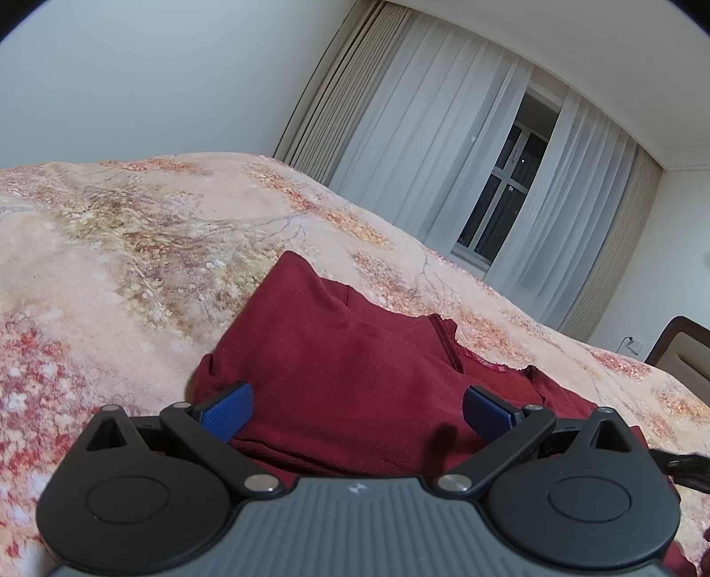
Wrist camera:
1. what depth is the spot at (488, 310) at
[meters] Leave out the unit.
0.531
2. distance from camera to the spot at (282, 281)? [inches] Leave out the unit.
8.3
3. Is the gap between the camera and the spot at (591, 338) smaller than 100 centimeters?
No.
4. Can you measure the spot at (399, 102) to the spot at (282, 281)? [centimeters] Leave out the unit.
261.3
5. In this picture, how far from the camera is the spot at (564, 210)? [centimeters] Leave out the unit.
227.0
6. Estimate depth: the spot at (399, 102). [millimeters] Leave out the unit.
2239
